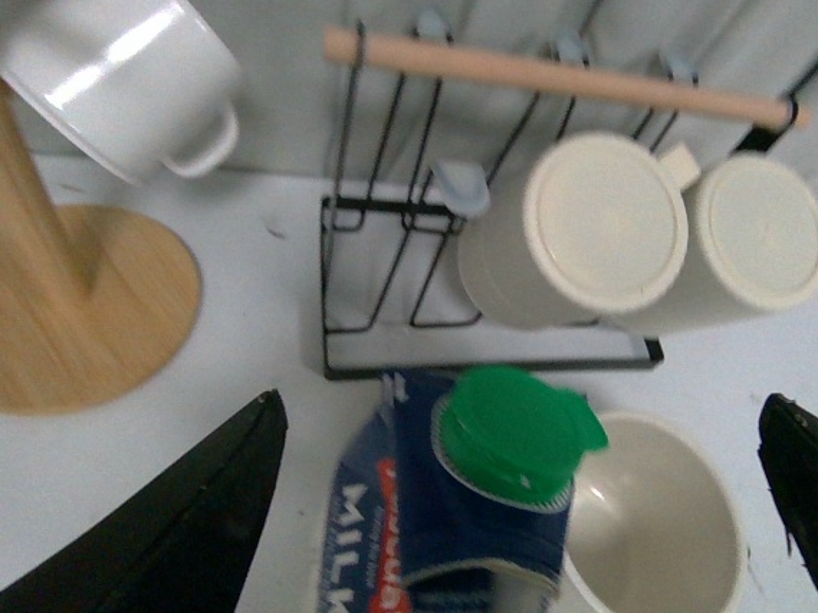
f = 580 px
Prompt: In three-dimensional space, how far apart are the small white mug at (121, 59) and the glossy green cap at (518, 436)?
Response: The actual distance between the small white mug at (121, 59) and the glossy green cap at (518, 436) is close to 19.9 centimetres.

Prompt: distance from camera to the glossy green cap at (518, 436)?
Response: From the lens, the glossy green cap at (518, 436) is about 11.5 centimetres away.

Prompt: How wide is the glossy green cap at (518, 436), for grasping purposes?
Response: To grasp the glossy green cap at (518, 436), the gripper must open about 3.0 centimetres.

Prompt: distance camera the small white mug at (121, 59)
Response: The small white mug at (121, 59) is at a depth of 20.8 centimetres.

